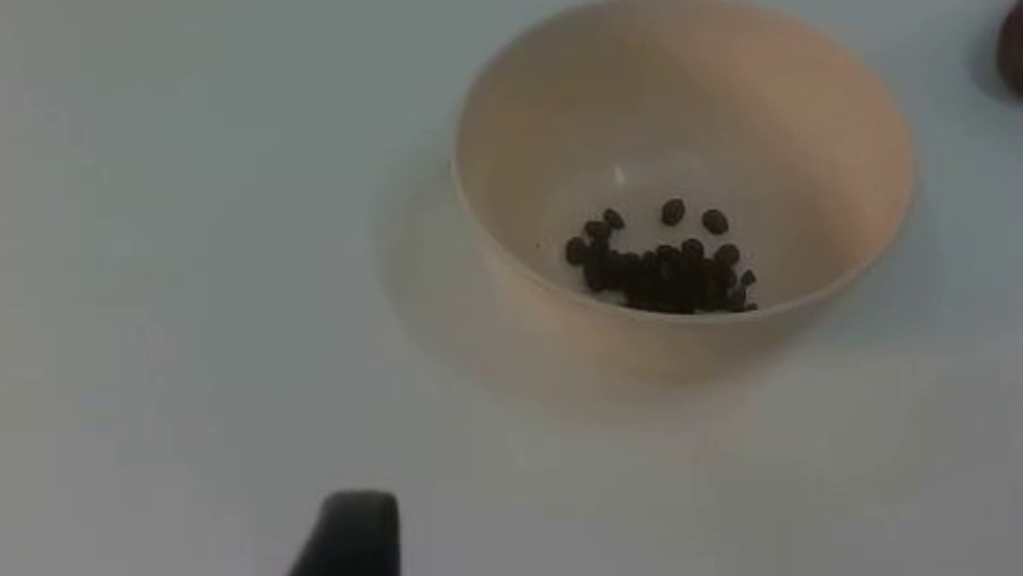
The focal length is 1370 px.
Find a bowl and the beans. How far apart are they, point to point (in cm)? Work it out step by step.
Bowl: at (691, 83), depth ≈ 50.2 cm
Beans: at (662, 266), depth ≈ 49.0 cm
Gap in the image plane ≈ 6.8 cm
Depth gap = 50.2 - 49.0 = 1.2 cm
Straight-line distance = √(gap in the image plane² + depth gap²) = √(6.8² + 1.2²) = 6.9 cm
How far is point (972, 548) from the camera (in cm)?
42.1
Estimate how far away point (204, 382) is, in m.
0.474
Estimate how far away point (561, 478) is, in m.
0.443
